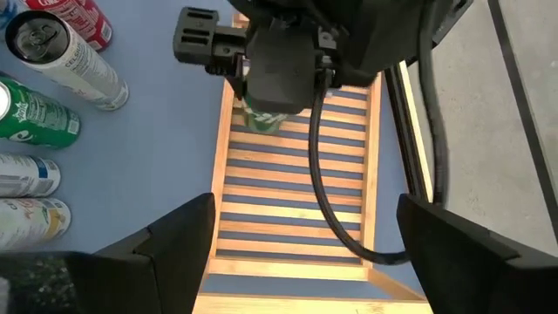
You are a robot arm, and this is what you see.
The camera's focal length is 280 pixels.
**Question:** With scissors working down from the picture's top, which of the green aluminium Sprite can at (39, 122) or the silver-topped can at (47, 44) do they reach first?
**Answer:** the silver-topped can

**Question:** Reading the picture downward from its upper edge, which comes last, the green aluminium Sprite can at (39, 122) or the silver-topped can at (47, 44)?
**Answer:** the green aluminium Sprite can

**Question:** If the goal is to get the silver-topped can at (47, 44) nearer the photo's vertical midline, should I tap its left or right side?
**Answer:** left

